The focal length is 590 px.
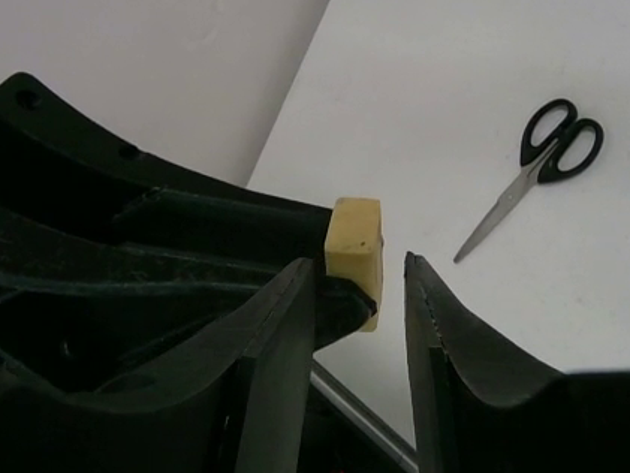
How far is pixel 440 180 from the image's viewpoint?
0.513 metres

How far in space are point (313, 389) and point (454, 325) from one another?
19.19 inches

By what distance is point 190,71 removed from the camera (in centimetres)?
65.7

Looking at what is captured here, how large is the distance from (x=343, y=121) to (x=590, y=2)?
0.271m

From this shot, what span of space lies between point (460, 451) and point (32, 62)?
617mm

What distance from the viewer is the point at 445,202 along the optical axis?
0.504 meters

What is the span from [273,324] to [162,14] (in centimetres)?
59.2

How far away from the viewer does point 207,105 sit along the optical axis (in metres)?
0.683

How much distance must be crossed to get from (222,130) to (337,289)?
577mm

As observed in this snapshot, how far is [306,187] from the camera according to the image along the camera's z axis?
64.4 cm

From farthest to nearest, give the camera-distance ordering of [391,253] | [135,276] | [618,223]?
[391,253], [618,223], [135,276]

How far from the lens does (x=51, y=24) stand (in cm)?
56.9

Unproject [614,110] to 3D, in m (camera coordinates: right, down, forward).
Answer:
(0.220, -0.092, 0.407)

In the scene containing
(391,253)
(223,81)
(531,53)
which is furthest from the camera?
(223,81)

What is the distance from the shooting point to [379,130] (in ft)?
1.905

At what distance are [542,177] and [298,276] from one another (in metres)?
0.357

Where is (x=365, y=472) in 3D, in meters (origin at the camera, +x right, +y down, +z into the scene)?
(0.043, 0.195, 0.503)

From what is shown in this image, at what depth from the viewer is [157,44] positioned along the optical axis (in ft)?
2.059

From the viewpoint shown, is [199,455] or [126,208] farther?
[126,208]

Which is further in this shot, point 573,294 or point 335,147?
point 335,147

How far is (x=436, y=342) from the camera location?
9.0cm

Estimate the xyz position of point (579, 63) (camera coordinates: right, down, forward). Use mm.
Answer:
(207, -135, 435)

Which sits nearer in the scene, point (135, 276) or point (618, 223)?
point (135, 276)
